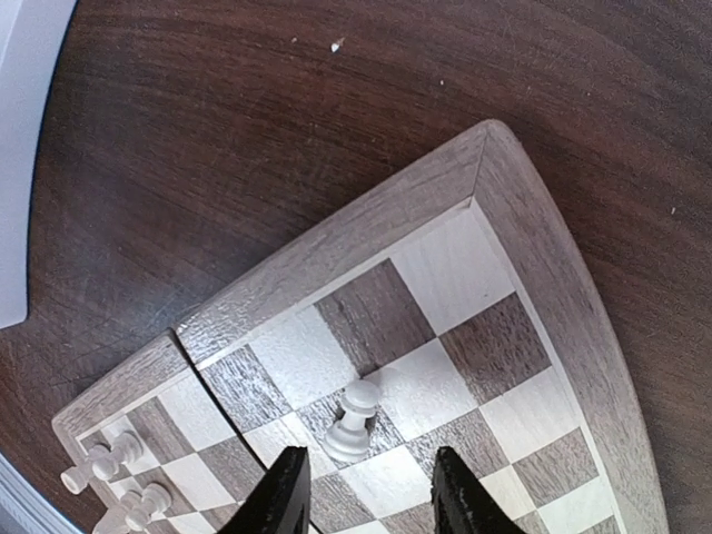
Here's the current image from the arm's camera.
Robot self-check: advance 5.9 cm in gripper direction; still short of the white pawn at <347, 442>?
No
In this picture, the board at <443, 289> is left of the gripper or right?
right
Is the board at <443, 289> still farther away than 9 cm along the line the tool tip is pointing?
No
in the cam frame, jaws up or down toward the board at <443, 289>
up
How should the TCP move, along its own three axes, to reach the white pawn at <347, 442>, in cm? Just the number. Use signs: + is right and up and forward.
-0.7, -2.0, 2.6
